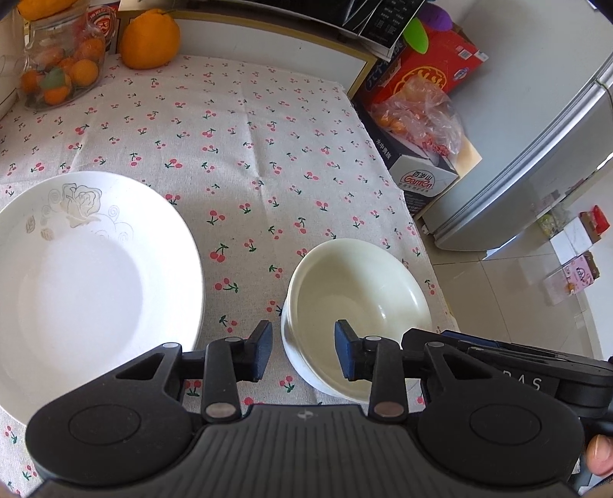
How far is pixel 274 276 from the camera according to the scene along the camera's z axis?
0.23 metres

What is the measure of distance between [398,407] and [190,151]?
0.947 feet

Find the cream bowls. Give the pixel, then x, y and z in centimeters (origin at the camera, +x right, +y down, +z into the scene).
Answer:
[360, 303], at (4.2, 3.2, 21.0)

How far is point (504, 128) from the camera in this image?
0.57 meters

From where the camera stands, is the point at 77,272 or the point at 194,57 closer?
the point at 77,272

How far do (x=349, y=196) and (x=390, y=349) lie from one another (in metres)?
0.25

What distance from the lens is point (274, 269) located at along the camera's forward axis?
0.24m

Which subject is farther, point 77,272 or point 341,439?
point 77,272

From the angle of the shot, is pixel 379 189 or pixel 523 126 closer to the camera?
pixel 379 189

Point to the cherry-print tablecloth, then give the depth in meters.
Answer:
(245, 153), 0.292 meters

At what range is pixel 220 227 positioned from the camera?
236 millimetres

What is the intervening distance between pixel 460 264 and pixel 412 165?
0.47m

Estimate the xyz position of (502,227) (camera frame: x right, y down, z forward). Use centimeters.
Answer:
(69.6, -11.6, 82.3)

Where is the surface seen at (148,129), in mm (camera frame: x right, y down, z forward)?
(-171, -144, 255)

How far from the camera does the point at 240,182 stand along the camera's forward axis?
0.27 meters

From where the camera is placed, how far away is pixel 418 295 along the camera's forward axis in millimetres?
198

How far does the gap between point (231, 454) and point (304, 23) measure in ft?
2.09

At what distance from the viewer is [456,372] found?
3.13 inches

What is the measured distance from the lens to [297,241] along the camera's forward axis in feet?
0.86
